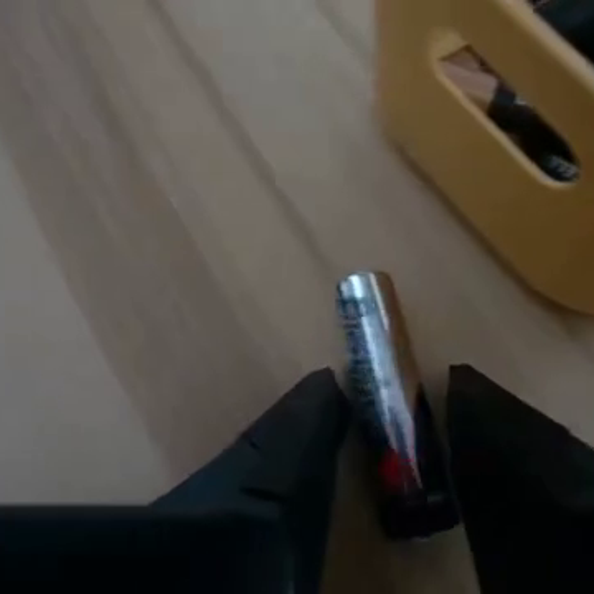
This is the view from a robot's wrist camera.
| real length of the silvery battery at (383,372) | 1.9in. |
| breadth of the silvery battery at (383,372) | 0.5in. |
